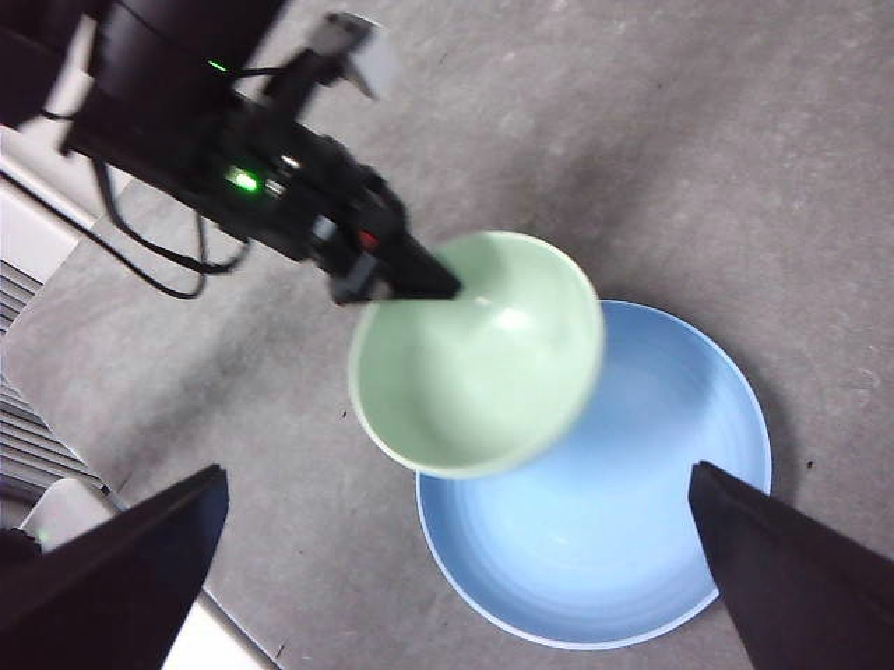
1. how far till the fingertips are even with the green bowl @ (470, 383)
The green bowl is 236 mm ahead.
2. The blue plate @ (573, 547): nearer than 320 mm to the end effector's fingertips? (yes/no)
yes
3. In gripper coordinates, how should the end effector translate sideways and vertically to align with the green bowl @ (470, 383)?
You'd move 7 mm right and 92 mm down.
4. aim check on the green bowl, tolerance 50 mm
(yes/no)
no
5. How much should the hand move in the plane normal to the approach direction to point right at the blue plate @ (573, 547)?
Go 64 mm right and 167 mm down.
